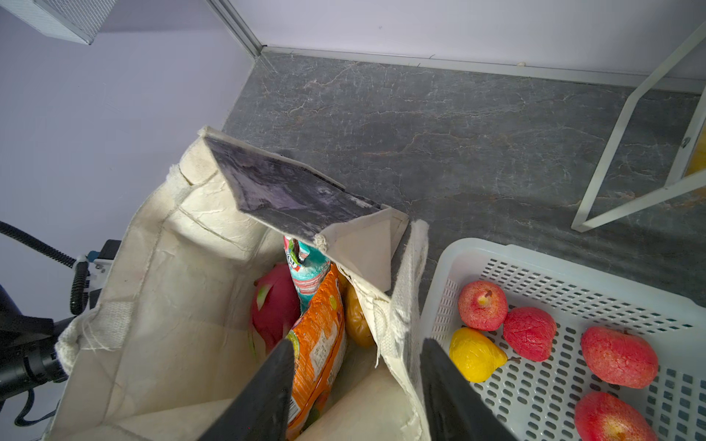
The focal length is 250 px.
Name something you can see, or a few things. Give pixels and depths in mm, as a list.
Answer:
- white perforated basket [458,263]: 290 mm
- grocery bag [183,275]: 294 mm
- yellow pear-shaped fruit [473,355]: 285 mm

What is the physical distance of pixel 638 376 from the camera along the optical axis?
23.9 centimetres

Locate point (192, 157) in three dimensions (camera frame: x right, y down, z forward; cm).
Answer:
(-15.3, -4.8, 23.2)

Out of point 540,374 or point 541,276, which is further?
point 540,374

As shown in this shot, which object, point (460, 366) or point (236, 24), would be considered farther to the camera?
point (236, 24)

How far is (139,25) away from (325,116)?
1.331 feet

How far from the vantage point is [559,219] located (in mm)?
345

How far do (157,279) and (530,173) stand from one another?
1.660 feet

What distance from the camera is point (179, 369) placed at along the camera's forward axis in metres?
0.276

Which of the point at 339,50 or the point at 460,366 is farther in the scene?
the point at 339,50

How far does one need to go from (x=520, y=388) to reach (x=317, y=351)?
257 millimetres

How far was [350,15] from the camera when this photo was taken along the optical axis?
495 mm

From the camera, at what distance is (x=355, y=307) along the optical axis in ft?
1.008

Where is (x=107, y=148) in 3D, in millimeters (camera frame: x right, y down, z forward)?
(-508, -122, 503)

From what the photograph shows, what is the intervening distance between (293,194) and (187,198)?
0.116 metres

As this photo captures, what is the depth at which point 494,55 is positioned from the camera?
0.442 metres

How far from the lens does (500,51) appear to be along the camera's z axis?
1.420 feet

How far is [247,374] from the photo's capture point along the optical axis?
0.343m
